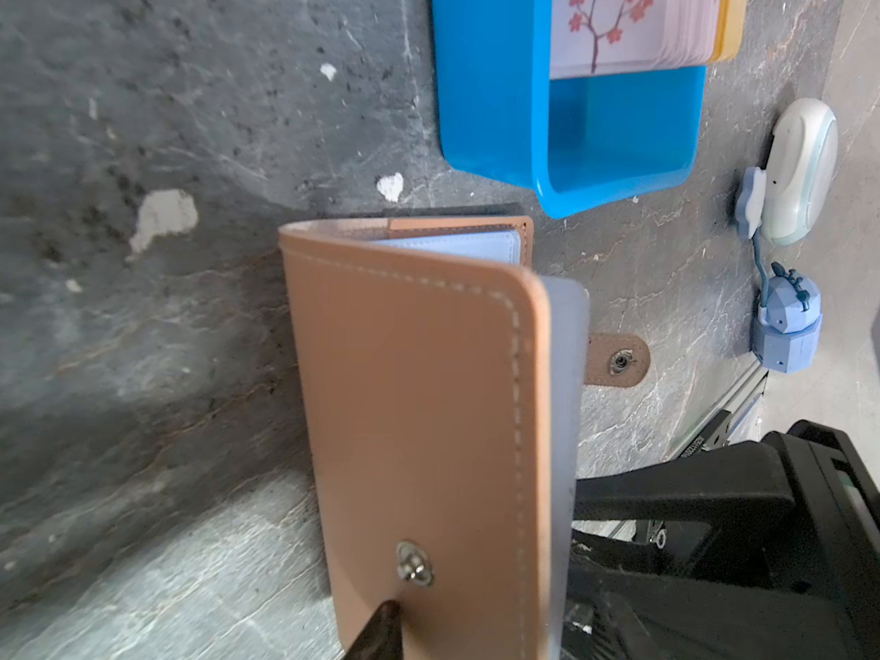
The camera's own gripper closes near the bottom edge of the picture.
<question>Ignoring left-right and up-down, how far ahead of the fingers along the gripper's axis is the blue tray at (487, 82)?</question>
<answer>5.7 cm</answer>
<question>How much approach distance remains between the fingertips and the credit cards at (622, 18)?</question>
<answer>6.1 cm</answer>
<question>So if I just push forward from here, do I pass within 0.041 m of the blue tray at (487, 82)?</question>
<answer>nope</answer>
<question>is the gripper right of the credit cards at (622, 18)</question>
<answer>nope</answer>
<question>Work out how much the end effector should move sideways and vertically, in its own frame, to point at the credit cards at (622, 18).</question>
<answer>right by 2.7 cm, up by 10.7 cm</answer>
